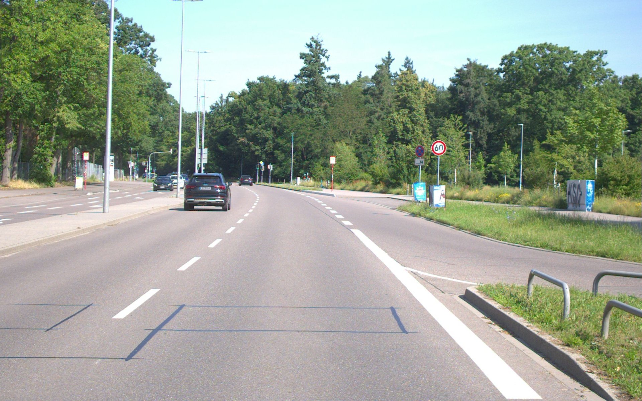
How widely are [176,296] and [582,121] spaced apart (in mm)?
43316

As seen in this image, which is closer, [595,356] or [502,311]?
[595,356]

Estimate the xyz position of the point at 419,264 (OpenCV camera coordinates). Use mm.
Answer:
(1747, 1178, 19925)

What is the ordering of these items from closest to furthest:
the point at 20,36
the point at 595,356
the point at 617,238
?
the point at 595,356 → the point at 617,238 → the point at 20,36

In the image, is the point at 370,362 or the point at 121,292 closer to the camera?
the point at 370,362

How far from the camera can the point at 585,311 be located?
1187 centimetres

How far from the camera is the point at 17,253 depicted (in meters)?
21.1

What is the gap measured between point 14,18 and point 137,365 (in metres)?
71.6

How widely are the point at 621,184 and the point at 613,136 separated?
2947mm

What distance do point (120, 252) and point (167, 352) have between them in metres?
12.1

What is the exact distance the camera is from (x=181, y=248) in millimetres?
23121

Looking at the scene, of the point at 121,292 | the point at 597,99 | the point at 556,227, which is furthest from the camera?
the point at 597,99

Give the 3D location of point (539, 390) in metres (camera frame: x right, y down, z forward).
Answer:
(1.61, 1.41, 8.37)

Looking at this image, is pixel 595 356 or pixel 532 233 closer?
pixel 595 356

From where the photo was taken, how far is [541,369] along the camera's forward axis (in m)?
9.32

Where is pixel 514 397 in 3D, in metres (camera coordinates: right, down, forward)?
(1.38, 1.41, 8.10)

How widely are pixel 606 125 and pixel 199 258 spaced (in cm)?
3941

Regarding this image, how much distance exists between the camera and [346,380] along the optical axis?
8688 millimetres

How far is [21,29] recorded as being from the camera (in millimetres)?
77027

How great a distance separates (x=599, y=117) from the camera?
5461 centimetres

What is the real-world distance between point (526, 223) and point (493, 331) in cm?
2310

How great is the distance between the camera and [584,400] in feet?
26.3

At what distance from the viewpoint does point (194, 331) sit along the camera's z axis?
1116 cm
